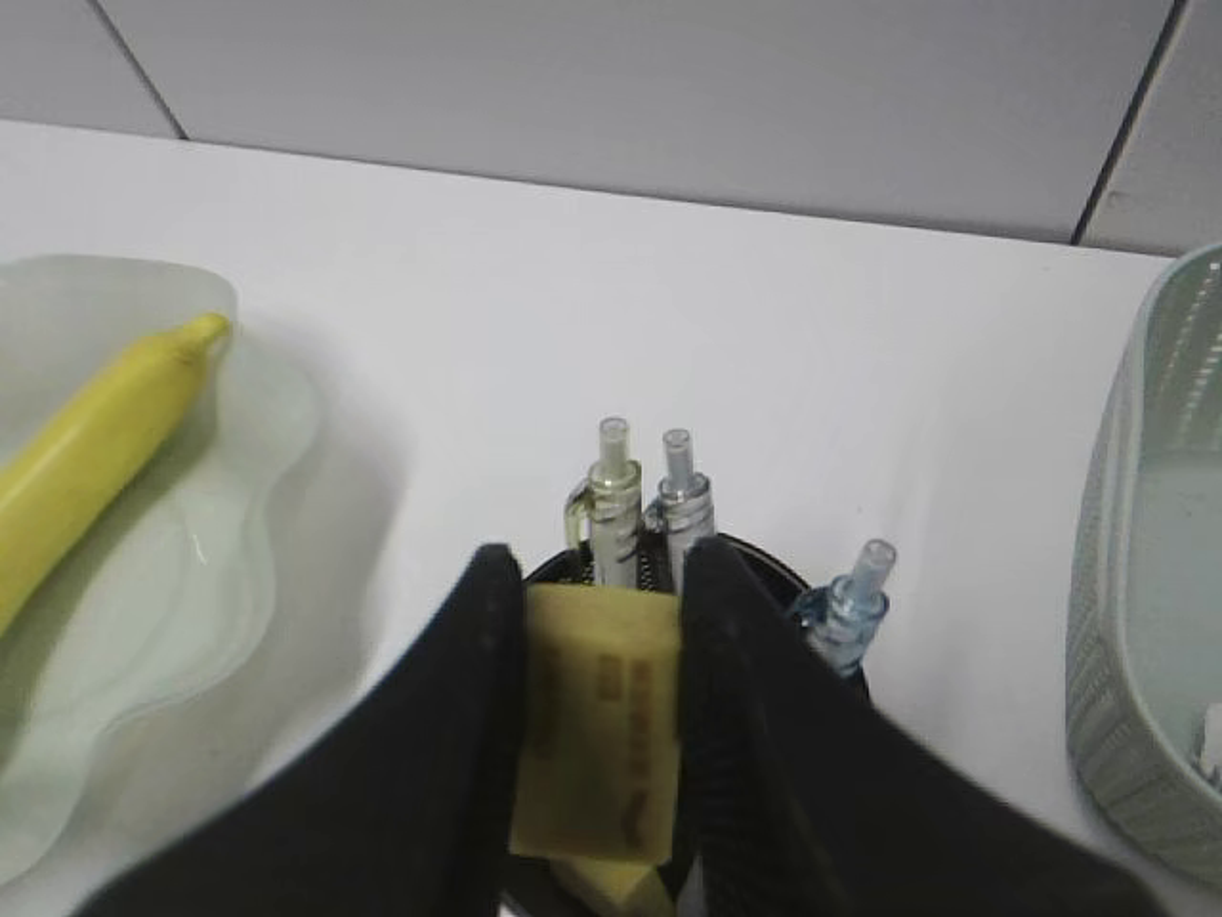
Longest side of the yellow eraser @ 600,749 — how long, in cm? Answer: 3.1 cm
Estimate the distance from the camera to the yellow eraser @ 600,749. Use cm. Answer: 10.7 cm
Depth estimate for the banana @ 107,430, please. Use cm. Answer: 29.1 cm
How far should the jaws open to grab the yellow eraser @ 600,749, in cm? Answer: 1.7 cm
